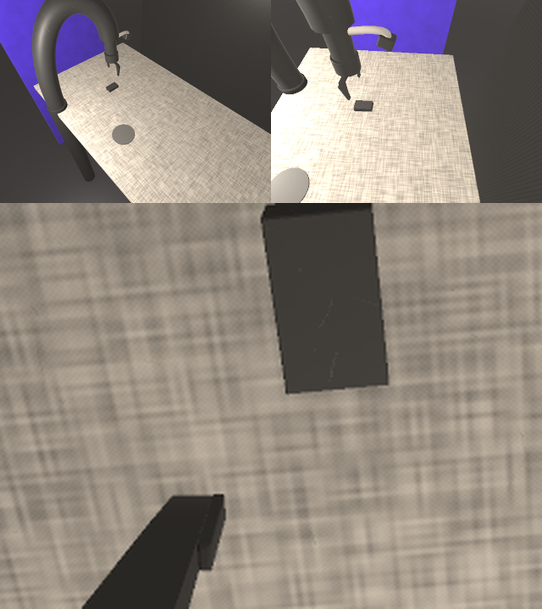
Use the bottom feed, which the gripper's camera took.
The distance from the camera to the point at (206, 581) exceeds that to the block @ (325, 293) by 0.073 m.
The distance from the camera to the point at (405, 503) exceeds that to the point at (206, 216) by 0.041 m.
The point at (192, 308) appears at a camera distance of 0.273 m.
The range from the camera to the point at (226, 288) is 0.269 m.
The estimated distance from the point at (206, 581) to the block @ (325, 293) is 0.126 m.
Taking depth into account, the point at (405, 503) and the point at (192, 308) are 0.101 m apart.
